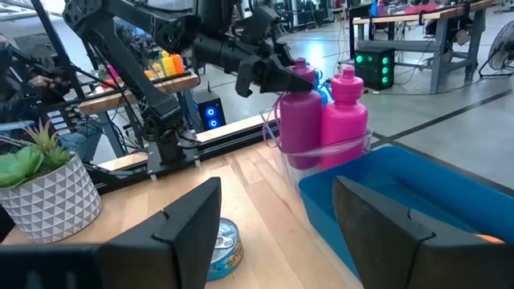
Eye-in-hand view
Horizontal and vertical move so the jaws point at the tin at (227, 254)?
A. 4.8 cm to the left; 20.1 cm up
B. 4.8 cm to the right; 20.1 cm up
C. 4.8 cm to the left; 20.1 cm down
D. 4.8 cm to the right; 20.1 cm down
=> C
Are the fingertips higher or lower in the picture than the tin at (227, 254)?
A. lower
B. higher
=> B
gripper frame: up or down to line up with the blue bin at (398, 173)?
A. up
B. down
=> B
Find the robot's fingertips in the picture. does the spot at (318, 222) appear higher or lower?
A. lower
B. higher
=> A
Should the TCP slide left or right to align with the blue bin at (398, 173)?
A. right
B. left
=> A
